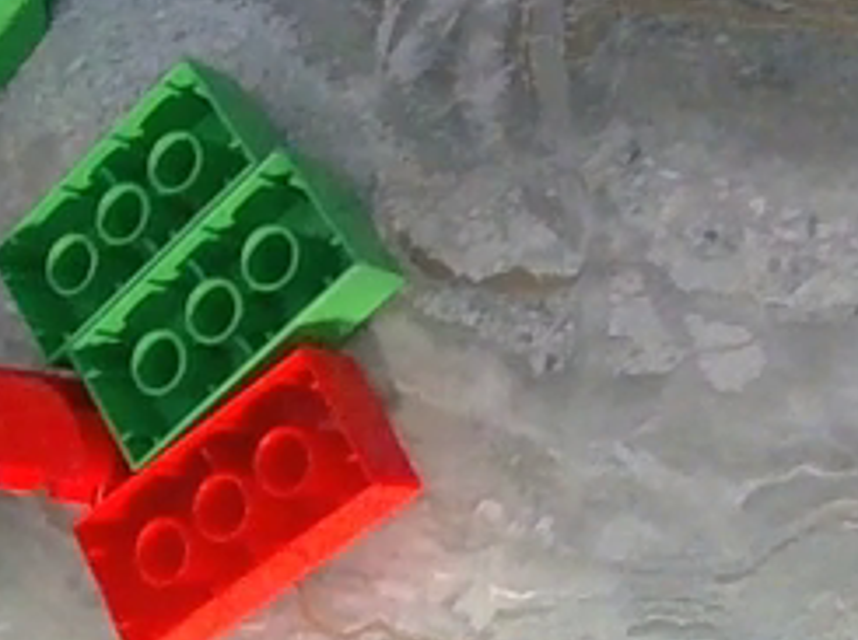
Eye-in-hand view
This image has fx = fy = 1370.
Suppose the picture is shown in a mirror. Does the red lego @ <299, 463> then appear on the right?

Yes

Which vertical rule-of-thirds line is the green sloped brick @ <285, 264> farther from: left or right?

Right

